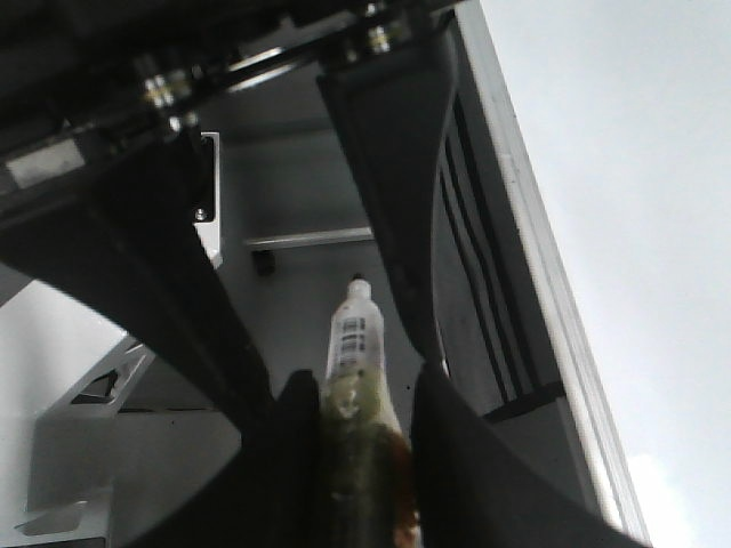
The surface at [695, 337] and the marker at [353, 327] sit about twenty-five centimetres from each other.
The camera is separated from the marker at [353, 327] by thirteen centimetres.
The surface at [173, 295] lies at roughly eleven centimetres from the camera.
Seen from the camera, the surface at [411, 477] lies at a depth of ten centimetres.
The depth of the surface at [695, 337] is thirty centimetres.
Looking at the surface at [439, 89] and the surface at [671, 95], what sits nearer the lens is the surface at [439, 89].
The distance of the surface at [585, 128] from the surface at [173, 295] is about thirty-two centimetres.
